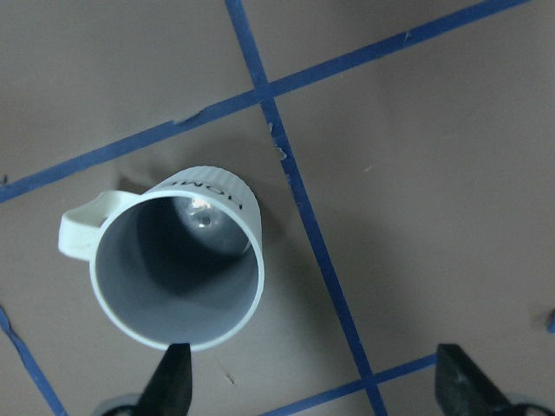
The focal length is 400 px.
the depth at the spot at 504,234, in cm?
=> Depth: 26.3 cm.
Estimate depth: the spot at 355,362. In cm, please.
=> The camera is 28.4 cm from the spot at 355,362.
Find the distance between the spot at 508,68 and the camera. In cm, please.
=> I'd say 23.6 cm.
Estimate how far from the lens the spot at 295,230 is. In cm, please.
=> I'd estimate 25.7 cm.
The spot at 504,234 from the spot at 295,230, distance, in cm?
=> Somewhere around 13.8 cm.
